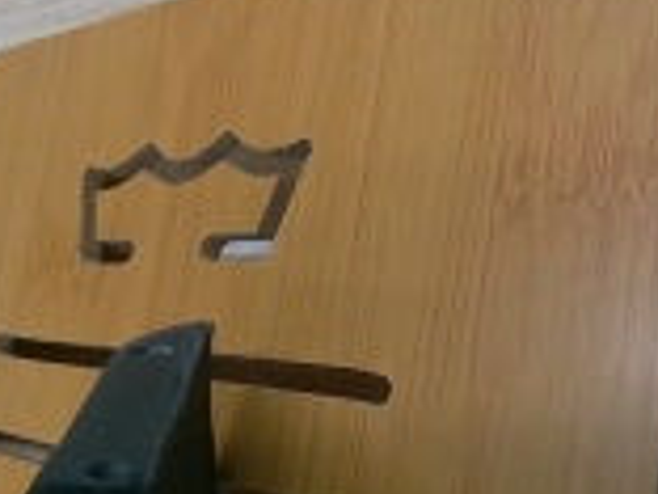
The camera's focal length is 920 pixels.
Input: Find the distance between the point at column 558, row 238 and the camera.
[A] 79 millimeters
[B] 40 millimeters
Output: A
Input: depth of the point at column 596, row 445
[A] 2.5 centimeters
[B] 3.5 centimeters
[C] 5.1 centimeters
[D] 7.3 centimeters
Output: D
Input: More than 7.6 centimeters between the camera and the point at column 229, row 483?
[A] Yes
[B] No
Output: A
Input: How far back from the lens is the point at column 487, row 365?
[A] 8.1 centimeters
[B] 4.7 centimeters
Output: A
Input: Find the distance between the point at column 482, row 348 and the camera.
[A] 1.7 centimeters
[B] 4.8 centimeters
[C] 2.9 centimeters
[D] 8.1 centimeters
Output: D
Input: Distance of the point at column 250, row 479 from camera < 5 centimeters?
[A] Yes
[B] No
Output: B
